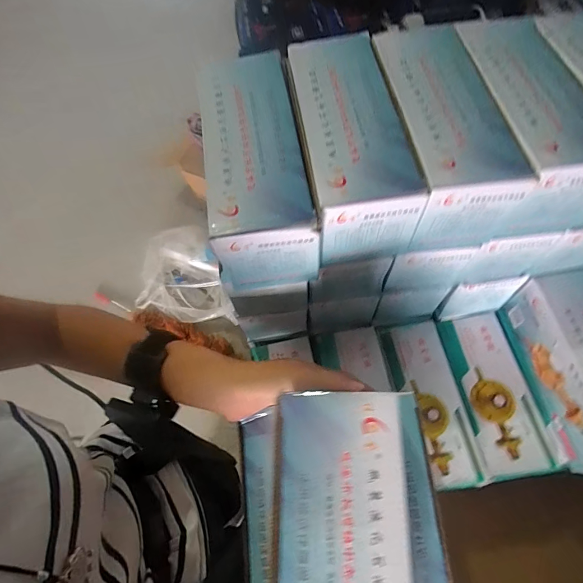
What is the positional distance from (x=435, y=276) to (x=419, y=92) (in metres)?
0.164

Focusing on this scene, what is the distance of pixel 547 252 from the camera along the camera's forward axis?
1.121 ft

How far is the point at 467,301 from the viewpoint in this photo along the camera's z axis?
1.377 ft

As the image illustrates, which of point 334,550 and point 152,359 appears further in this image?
point 152,359

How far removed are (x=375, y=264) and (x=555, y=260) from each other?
0.193 meters

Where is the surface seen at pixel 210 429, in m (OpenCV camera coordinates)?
(-0.156, 0.265, 0.666)

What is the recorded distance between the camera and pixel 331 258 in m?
0.300

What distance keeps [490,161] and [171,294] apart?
4.660 feet

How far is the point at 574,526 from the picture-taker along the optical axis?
461 mm

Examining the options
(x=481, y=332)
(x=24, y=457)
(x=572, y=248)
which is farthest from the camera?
(x=481, y=332)

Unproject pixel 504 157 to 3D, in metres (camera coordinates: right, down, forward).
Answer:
(0.150, -0.094, 0.257)

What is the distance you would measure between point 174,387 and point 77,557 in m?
0.123

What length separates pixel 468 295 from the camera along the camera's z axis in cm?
40.6

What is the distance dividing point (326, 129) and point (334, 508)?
10.27 inches

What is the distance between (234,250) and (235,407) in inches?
5.23

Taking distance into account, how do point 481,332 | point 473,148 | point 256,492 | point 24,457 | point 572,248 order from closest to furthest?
1. point 24,457
2. point 473,148
3. point 256,492
4. point 572,248
5. point 481,332

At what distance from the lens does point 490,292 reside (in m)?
0.406

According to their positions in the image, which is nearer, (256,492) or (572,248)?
(256,492)

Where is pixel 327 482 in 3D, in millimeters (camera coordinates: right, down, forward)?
(21, 115, 208)

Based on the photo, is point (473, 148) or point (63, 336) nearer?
point (473, 148)

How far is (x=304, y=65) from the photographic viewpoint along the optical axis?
31.2 cm

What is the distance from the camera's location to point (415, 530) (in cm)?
25.3

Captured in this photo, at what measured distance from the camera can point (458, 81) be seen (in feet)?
0.979
